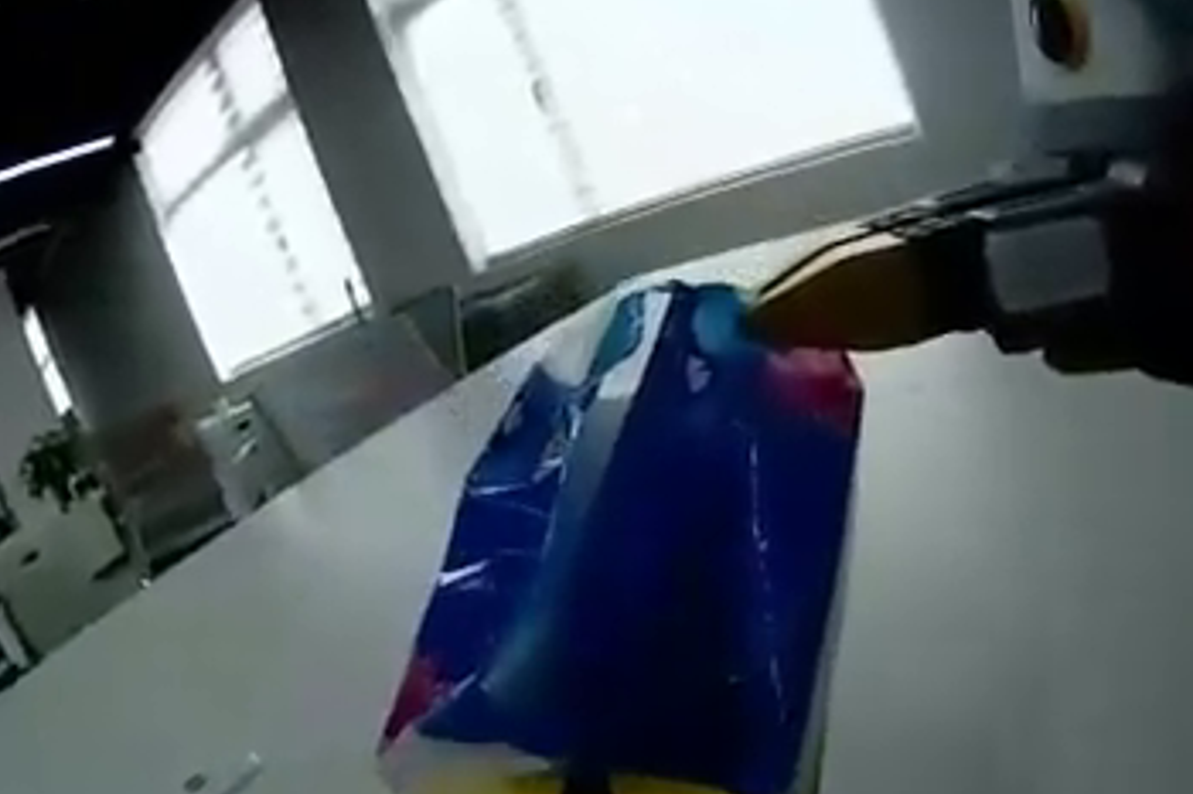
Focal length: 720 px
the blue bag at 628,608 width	79 mm
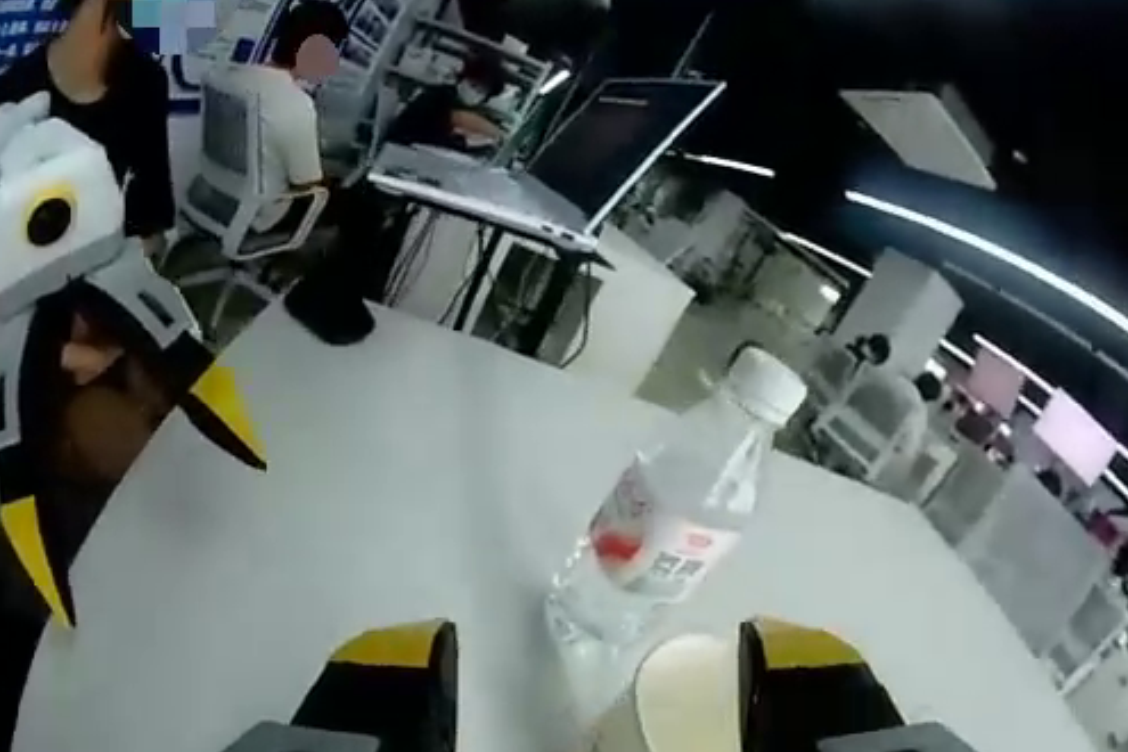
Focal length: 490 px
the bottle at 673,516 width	57 mm
